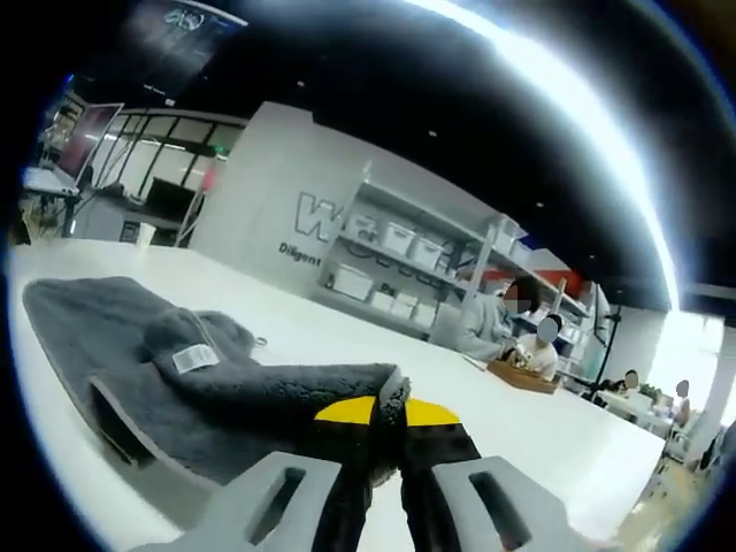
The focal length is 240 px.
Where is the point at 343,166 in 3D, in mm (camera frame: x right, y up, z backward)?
(-465, 1448, -2639)

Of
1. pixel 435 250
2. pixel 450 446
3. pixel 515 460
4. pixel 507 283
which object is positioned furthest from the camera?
pixel 507 283

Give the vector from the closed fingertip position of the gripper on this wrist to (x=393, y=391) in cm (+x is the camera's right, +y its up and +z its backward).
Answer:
(-0.6, 0.7, 2.1)

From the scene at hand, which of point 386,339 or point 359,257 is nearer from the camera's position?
point 386,339

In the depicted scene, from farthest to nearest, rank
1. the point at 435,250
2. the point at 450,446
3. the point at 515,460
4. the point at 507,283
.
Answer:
1. the point at 507,283
2. the point at 435,250
3. the point at 515,460
4. the point at 450,446

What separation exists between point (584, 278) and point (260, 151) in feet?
19.20

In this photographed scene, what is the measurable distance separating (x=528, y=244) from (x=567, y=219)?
2.966 feet

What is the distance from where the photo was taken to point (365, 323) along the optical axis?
110.2cm

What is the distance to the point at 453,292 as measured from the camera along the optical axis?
3.08 metres

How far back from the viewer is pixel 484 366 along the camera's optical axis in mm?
1081

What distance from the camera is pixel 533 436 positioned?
397mm

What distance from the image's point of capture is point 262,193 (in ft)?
7.74

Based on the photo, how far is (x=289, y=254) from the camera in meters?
2.61

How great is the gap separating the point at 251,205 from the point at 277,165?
0.56 meters

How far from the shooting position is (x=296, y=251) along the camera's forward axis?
262.0cm

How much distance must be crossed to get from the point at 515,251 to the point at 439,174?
54.62 inches

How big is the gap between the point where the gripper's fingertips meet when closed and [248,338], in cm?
35.3

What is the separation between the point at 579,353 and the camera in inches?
129.15

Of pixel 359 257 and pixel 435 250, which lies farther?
pixel 359 257

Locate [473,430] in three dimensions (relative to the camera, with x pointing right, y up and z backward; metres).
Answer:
(0.172, -0.272, -0.379)

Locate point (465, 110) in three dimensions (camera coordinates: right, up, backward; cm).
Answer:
(78.6, 166.6, -176.1)

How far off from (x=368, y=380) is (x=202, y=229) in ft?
9.79

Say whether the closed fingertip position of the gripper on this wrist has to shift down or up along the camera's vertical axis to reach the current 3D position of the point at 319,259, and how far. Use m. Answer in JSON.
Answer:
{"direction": "up", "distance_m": 0.367}

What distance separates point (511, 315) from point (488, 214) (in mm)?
2173

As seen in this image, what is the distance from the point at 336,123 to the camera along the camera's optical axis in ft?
8.18

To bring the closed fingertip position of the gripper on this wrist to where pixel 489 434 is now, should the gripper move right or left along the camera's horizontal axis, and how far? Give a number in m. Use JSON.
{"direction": "right", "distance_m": 0.197}

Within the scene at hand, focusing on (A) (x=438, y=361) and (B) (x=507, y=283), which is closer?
(A) (x=438, y=361)
